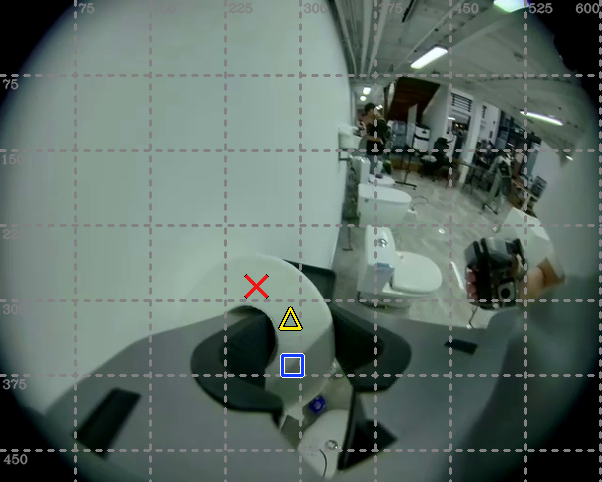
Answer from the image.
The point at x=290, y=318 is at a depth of 6.1 cm.
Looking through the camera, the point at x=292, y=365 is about 5.6 cm away.
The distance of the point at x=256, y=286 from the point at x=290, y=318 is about 2.2 cm.
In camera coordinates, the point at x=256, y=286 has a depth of 6.4 cm.
